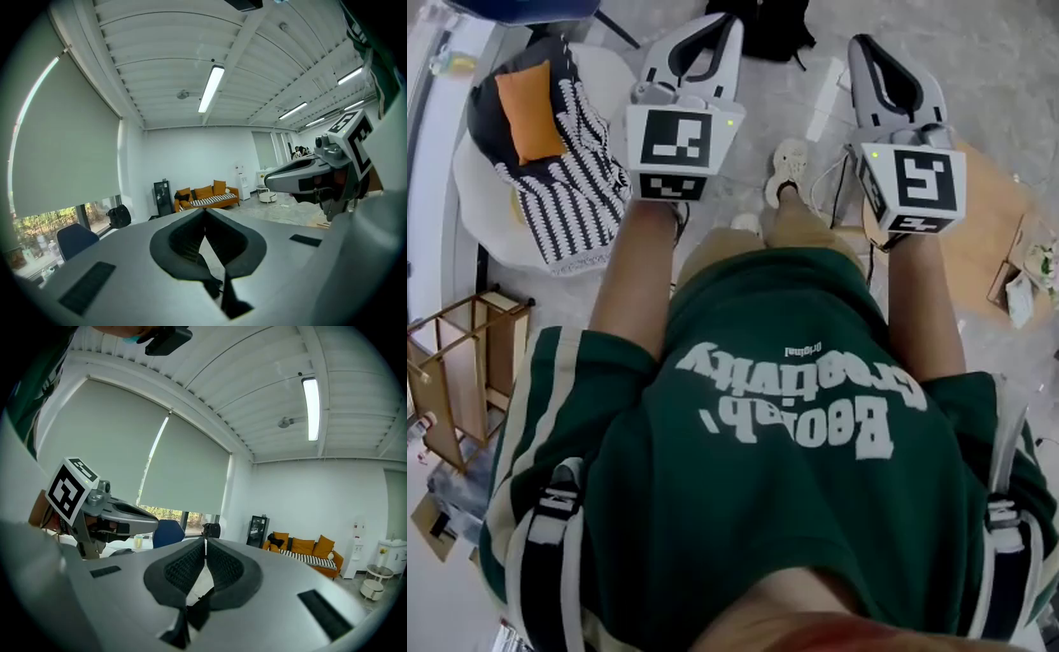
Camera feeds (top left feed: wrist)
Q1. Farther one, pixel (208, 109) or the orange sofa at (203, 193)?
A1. the orange sofa at (203, 193)

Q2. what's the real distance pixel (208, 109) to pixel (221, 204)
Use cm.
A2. about 284.4 cm

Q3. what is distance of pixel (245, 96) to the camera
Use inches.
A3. about 99.7 in

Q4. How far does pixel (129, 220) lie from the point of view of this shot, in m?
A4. about 1.503 m

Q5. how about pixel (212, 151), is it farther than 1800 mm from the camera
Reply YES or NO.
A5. YES

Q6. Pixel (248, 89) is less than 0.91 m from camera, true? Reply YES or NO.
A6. NO

